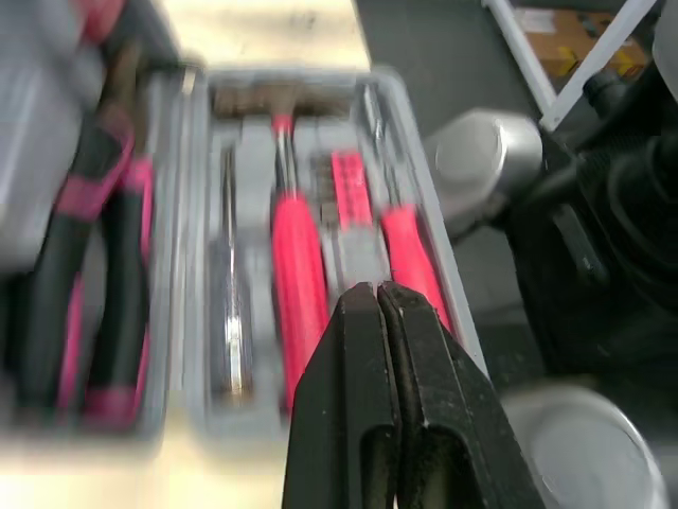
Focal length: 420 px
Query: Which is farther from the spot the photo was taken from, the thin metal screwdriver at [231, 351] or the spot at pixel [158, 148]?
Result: the spot at pixel [158, 148]
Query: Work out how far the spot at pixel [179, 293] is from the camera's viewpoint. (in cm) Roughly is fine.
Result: 17 cm
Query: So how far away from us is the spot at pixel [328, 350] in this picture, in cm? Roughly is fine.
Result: 7 cm
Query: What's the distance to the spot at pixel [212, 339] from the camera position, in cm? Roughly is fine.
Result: 17 cm
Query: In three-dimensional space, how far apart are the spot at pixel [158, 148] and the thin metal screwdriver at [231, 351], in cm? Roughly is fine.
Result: 10 cm
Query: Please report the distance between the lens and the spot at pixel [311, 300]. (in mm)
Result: 174 mm
